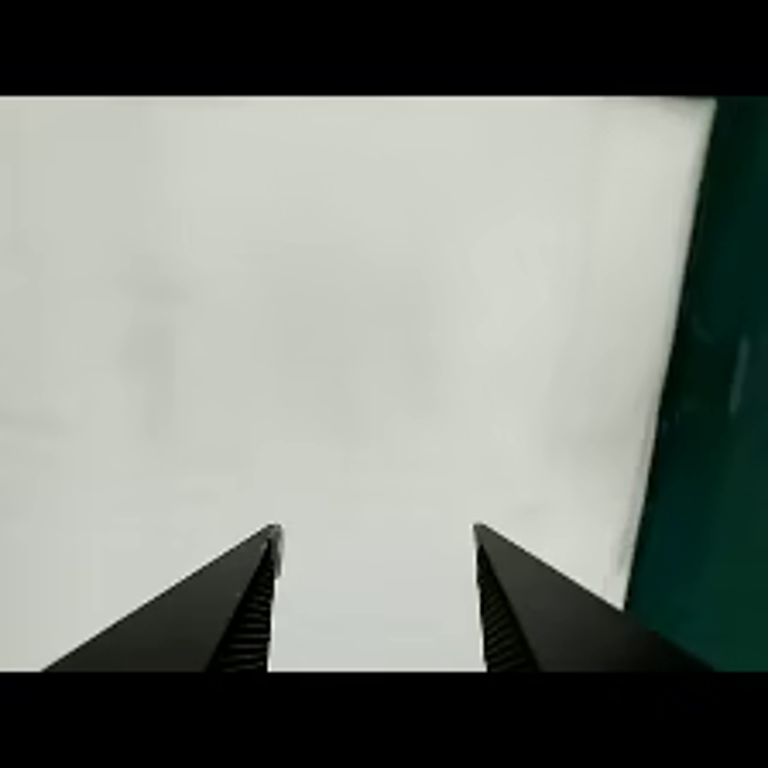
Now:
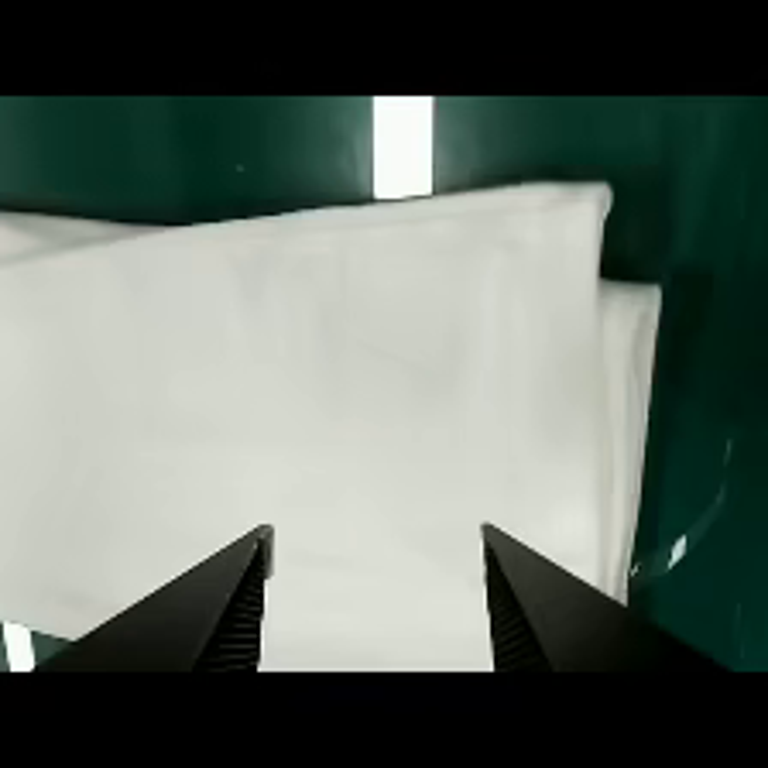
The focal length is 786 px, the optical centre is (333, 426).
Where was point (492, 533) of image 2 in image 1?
on the gripper
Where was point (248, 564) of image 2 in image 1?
on the gripper
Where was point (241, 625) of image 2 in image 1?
on the gripper
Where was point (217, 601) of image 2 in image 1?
on the gripper
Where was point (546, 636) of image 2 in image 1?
on the gripper
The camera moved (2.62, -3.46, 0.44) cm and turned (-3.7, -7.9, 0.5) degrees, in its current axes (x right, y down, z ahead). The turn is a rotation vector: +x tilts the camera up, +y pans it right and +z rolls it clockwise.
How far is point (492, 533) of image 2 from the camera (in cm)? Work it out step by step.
Match in image 1: it moves with the camera, so can't triangulate
Depth ≈ 15.9 cm
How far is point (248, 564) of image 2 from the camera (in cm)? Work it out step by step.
Match in image 1: it moves with the camera, so can't triangulate
Depth ≈ 14.6 cm
